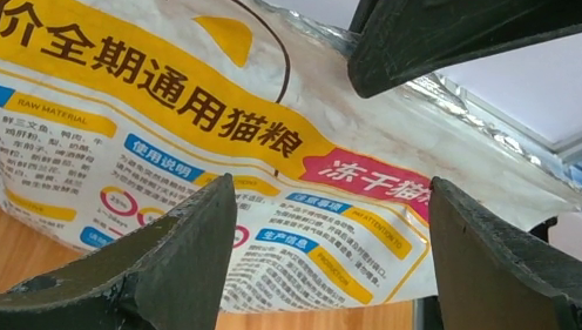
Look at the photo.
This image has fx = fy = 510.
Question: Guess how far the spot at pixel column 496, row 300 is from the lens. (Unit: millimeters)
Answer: 88 mm

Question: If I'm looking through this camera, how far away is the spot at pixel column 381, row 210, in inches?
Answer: 9.5 in

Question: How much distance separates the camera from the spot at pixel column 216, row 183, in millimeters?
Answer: 137 mm

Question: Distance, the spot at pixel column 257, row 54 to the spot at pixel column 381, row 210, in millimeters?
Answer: 105 mm

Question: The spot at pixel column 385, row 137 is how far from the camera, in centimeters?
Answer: 19.9 cm

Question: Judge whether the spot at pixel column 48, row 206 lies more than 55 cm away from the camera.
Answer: no

